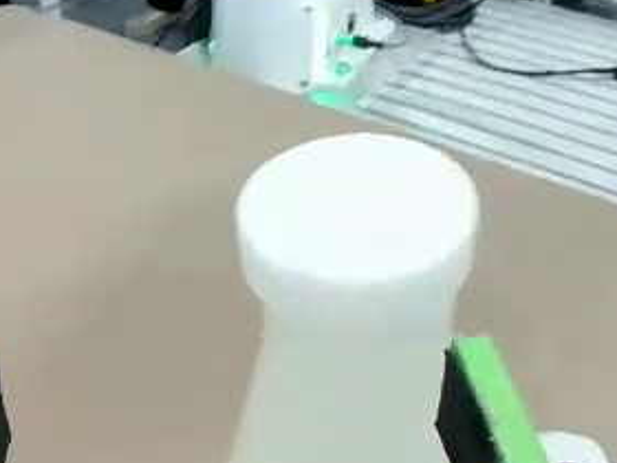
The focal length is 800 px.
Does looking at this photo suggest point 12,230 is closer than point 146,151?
Yes

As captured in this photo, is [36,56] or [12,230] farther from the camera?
[36,56]

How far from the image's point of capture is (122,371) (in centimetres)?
35.8

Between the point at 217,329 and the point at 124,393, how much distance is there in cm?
5.6

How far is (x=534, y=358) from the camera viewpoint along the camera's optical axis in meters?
0.35

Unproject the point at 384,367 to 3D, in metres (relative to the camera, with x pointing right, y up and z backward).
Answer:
(0.016, -0.028, -0.162)

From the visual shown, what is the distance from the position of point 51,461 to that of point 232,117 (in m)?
0.28

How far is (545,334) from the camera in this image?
1.189ft

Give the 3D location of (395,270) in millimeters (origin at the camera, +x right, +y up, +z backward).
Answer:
(17, -7, -151)

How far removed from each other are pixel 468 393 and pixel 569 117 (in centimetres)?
68.0

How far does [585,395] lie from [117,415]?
7.99 inches

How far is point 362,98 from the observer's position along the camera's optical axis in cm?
79.4

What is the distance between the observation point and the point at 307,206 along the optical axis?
169 mm

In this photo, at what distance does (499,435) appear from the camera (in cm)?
11.4

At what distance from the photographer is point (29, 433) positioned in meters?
0.33

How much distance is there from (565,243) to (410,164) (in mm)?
261

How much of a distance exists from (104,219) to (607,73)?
592 mm

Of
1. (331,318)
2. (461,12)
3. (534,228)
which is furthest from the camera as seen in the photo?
(461,12)

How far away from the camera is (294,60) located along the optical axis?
779 millimetres

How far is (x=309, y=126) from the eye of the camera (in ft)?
1.69

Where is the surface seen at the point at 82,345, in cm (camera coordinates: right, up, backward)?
(-10.8, -5.6, -37.2)

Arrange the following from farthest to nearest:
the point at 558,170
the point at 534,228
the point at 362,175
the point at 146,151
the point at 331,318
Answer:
the point at 558,170, the point at 146,151, the point at 534,228, the point at 362,175, the point at 331,318

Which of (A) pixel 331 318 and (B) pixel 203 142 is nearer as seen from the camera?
(A) pixel 331 318
